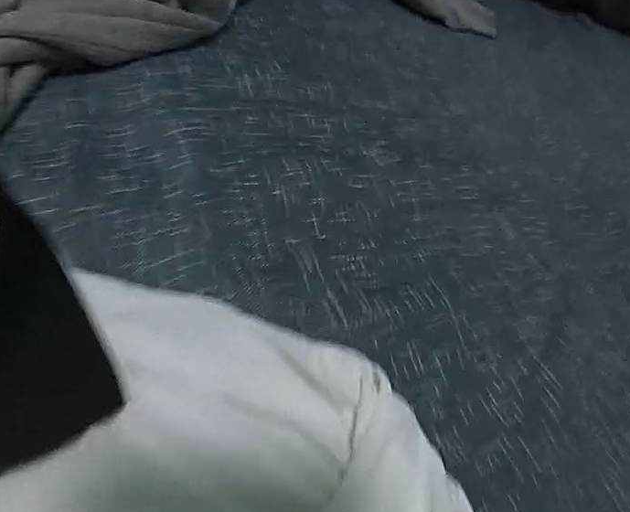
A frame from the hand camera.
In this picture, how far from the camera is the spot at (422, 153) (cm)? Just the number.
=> 32.3
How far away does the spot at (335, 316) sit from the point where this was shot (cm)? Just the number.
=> 22.5
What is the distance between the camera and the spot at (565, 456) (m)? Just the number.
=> 0.221
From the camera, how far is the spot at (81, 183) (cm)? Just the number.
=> 22.4
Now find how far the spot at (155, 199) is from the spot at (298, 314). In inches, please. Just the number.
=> 3.1
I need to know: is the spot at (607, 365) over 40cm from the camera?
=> no
